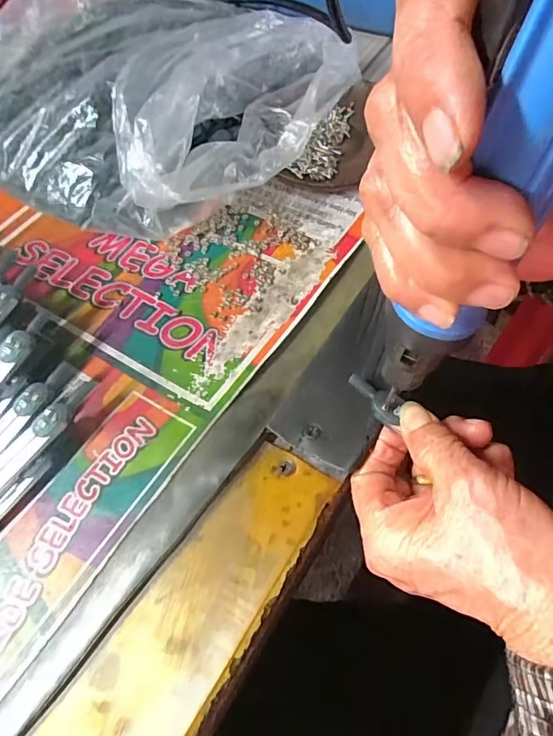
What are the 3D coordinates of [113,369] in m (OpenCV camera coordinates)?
(-0.092, 0.001, 0.288)

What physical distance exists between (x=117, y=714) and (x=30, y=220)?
1.044 ft

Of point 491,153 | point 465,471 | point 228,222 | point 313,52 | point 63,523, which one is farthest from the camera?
point 313,52

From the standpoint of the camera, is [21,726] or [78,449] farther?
[78,449]

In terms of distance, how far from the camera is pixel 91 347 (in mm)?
298

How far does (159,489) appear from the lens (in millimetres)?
242

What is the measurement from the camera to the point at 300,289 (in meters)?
0.296

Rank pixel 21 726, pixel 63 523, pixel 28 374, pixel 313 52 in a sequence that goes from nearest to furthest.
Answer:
pixel 21 726 → pixel 63 523 → pixel 28 374 → pixel 313 52

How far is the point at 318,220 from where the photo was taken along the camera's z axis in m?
0.328

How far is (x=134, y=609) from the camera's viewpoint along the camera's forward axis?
22.0cm

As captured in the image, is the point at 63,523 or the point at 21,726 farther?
the point at 63,523

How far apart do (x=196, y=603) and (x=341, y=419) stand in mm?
104

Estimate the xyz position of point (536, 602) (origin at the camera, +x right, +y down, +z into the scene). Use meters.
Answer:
(0.085, 0.077, 0.152)

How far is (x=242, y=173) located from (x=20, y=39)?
0.209m

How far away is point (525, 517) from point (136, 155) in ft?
0.895

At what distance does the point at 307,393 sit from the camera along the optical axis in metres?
0.249

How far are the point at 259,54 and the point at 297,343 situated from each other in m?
0.256

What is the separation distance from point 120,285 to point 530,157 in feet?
0.885

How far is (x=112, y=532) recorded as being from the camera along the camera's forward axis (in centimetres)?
23.7

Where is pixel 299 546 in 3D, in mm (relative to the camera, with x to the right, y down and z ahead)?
(11, 81, 222)

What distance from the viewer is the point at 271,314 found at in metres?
0.289

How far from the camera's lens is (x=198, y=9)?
0.403m

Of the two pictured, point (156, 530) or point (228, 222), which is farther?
point (228, 222)
